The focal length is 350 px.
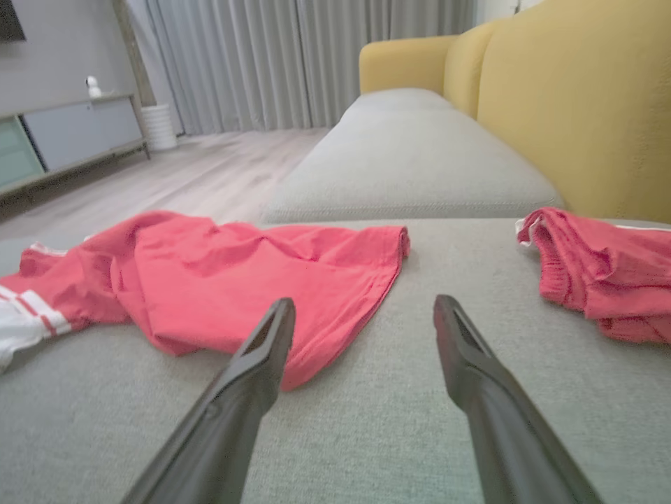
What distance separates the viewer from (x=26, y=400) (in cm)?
22.0

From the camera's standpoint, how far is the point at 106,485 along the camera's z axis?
0.167 metres

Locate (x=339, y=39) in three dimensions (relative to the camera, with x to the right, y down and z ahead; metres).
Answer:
(0.042, -1.972, 3.345)

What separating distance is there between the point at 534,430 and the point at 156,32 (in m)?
4.481

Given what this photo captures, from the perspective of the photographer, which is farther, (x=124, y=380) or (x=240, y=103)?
(x=240, y=103)

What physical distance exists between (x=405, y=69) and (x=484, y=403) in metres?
2.855

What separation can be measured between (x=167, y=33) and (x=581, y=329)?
14.386 ft

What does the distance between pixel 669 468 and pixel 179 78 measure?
14.525 ft

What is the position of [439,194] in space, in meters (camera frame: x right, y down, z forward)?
(0.177, -0.098, 0.583)

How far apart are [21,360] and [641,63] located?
73.7 cm

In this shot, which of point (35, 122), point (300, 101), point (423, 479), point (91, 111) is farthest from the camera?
point (300, 101)

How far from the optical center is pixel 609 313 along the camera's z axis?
192 mm

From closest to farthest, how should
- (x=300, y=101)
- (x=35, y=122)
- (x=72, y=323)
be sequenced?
(x=72, y=323)
(x=35, y=122)
(x=300, y=101)

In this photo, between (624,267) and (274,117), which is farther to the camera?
(274,117)

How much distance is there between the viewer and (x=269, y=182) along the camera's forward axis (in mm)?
2036

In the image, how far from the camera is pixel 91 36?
276.2 cm

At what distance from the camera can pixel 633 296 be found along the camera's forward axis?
18.9 centimetres

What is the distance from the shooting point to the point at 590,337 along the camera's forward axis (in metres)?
0.211

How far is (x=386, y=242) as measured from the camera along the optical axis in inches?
11.89

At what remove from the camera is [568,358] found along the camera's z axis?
0.198 metres

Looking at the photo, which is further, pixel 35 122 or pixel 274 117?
pixel 274 117

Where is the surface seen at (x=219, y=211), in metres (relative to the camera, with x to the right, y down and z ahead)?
(-0.537, -0.184, 1.667)

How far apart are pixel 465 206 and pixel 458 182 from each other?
61mm
